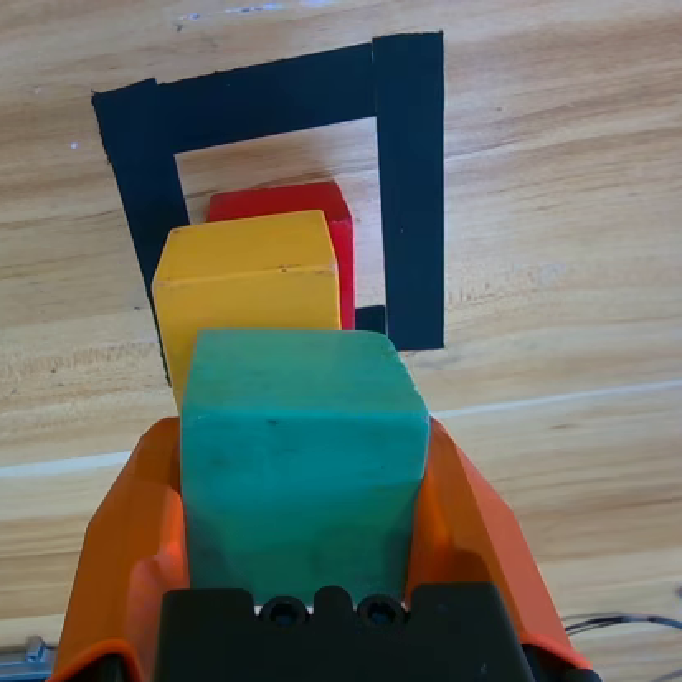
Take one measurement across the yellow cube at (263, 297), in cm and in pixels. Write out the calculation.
True size ~ 4.0 cm
Edges: (157, 321), (338, 281)
Size in the image = sqrt((338 - 157)**2 + (321 - 281)**2) = 185 px
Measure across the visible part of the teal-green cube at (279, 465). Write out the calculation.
True size ~ 4.0 cm
Edges: (182, 464), (423, 468)
Size in the image = sqrt((423 - 182)**2 + (468 - 464)**2) = 241 px
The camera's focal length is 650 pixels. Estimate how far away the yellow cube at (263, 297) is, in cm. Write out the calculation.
Distance from the camera = focal length * true size / size in the image = 650 * 4.0 / 185 = 14.1 cm
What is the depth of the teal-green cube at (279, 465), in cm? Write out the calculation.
Distance from the camera = focal length * true size / size in the image = 650 * 4.0 / 241 = 10.8 cm
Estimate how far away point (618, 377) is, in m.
0.241
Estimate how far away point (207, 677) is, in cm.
6.8
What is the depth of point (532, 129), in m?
0.195
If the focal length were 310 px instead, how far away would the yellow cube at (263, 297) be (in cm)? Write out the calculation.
Distance from the camera = focal length * true size / size in the image = 310 * 4.0 / 185 = 6.7 cm
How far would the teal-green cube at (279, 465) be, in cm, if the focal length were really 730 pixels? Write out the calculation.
Distance from the camera = focal length * true size / size in the image = 730 * 4.0 / 241 = 12.1 cm
